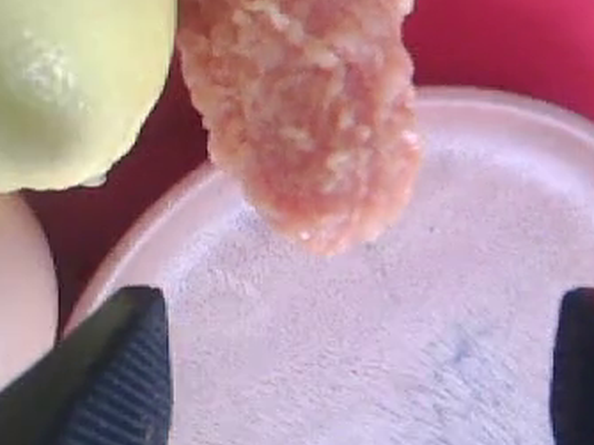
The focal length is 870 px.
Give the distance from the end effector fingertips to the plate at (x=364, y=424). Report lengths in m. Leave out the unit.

0.089

